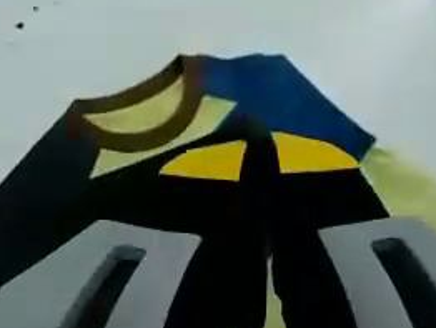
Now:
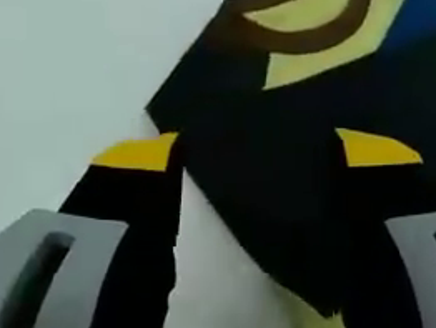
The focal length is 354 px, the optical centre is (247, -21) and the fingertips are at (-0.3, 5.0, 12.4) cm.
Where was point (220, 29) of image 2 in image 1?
[65, 126]
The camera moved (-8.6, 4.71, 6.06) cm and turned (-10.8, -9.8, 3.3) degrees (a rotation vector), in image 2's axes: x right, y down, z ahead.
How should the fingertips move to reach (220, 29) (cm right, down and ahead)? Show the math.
Same point in image 1: (65, 126)
Lens distortion: too large to triangulate
Estimated depth ≈ 24.7 cm
Right of the camera = (x − centre x) × depth / focal length = (220 − 247) × 24.7 / 354 = -1.9 cm
Down from the camera = (y − centre y) × depth / focal length = (29 − (-21)) × 24.7 / 354 = 3.5 cm
Offset = (right, down, depth) − fingertips = (-1.9, 3.5, 24.7) − (-0.3, 5.0, 12.4) = (-1.6, -1.5, 12.3) cm
Between the fingers? no
